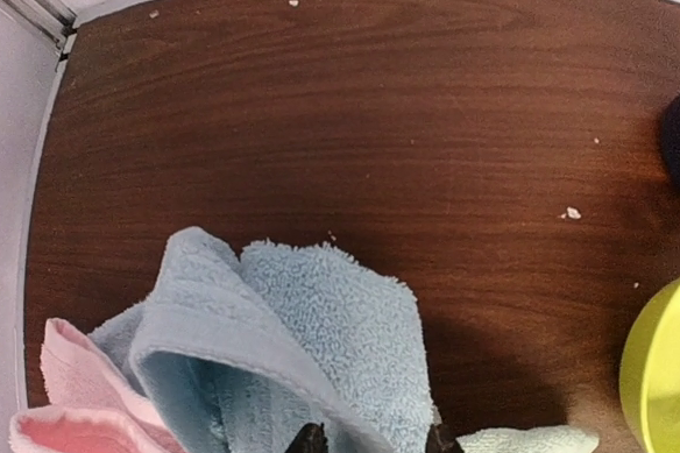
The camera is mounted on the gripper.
> Shift the hand to face the towel at (321, 345): how much over and up or down in inches?
Left by 0.7 inches, then up by 0.1 inches.
> How far is it, along the gripper's heading, from the fingertips to the towel at (321, 345) in inches?
~1.5 inches.
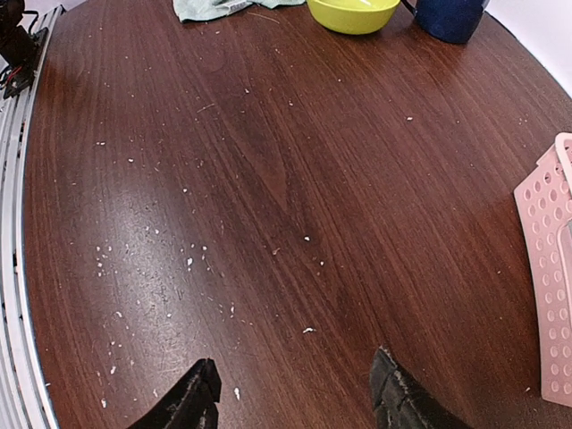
> Shift the hand to face the pink basket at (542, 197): how much over and up or down in inches?
Right by 7.7 inches, then up by 1.0 inches.
> How far is it, along the gripper's heading, from the fingertips to the pink basket in inches?
~4.3 inches.
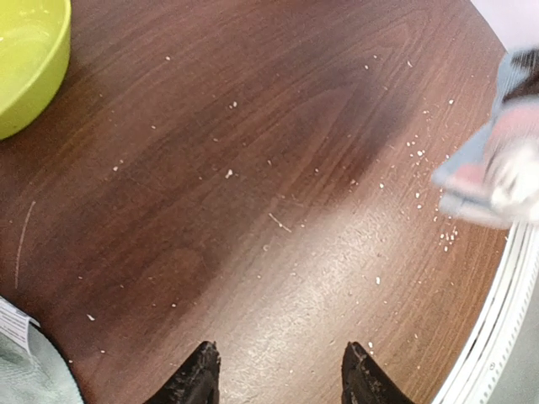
> Shift the hand to face the towel at (470, 177): how much over and up or down in inches?
Right by 3.4 inches, then up by 2.2 inches.
> How far is it, along the gripper's heading, from the fingertips to the towel at (470, 177) in inches?
~1.7 inches.
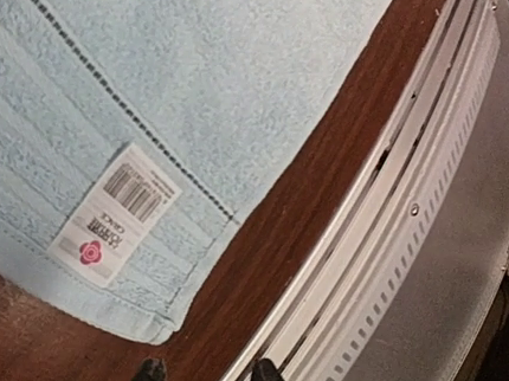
> Shift the hand to face the towel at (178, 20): how much over and up or down in inches?
Left by 0.5 inches, then up by 3.1 inches.
> How far is it, along the gripper's heading, from the fingertips to the towel in inches?
~3.8 inches.
